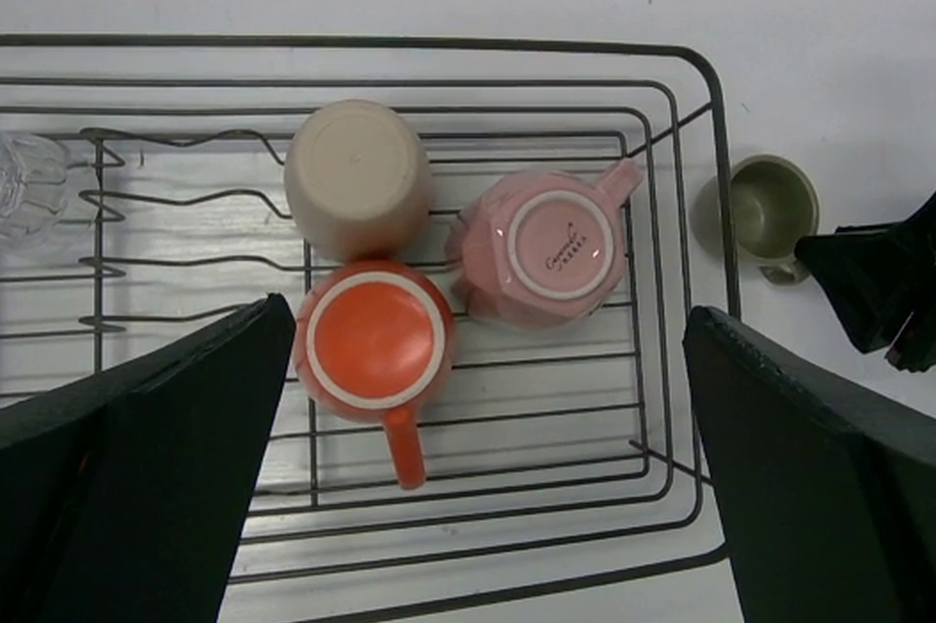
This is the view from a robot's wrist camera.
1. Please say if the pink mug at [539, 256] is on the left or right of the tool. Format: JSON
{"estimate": "right"}
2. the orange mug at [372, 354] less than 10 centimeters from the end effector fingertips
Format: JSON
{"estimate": false}
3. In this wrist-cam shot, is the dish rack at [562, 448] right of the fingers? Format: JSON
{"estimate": true}
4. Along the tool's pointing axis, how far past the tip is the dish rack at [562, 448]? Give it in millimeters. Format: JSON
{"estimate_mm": 90}
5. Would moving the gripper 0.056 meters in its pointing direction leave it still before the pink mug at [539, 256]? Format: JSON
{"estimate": true}
